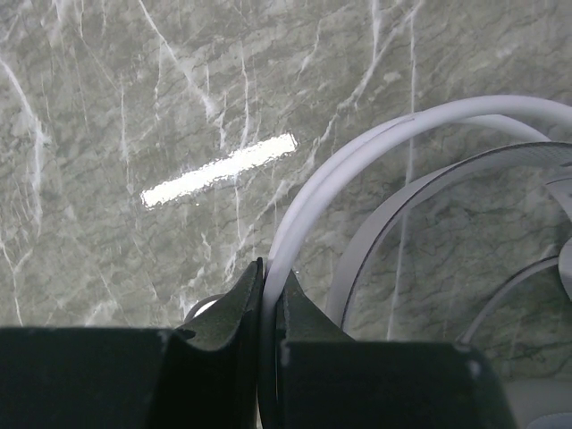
> Which one is closer up, the spot at pixel (276, 112) or the spot at pixel (23, 157)?
The spot at pixel (276, 112) is the nearer one.
> Next, the distance between the spot at pixel (276, 112) and the spot at pixel (365, 215). Measure in inches.
I get 3.3 inches.
> Which one is closer up, the spot at pixel (267, 222) or the spot at pixel (58, 316)?
The spot at pixel (267, 222), it seems.
> Pick the nearer of the spot at pixel (287, 60) and the spot at pixel (114, 213).
The nearer one is the spot at pixel (287, 60).
> camera to the spot at pixel (365, 215) distance pls
Measure in inches.
That's 8.6 inches.
